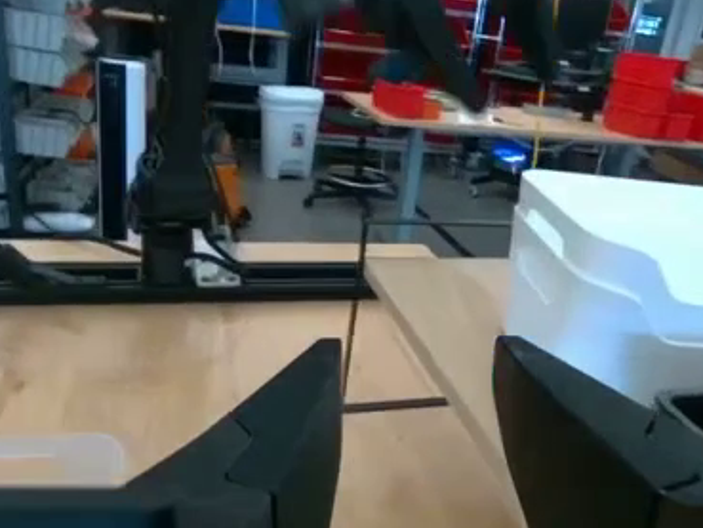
[INFO] foreground pick, the spot at (431, 353) vs the spot at (77, 187): the spot at (431, 353)
[INFO] the spot at (298, 403) or the spot at (77, 39) in front: the spot at (298, 403)
[INFO] the spot at (549, 122) distance from viewpoint: 2.74 m
[INFO] lens-to-spot at (677, 81) distance: 2.81 m
[INFO] camera range to the spot at (682, 180): 3.33 m
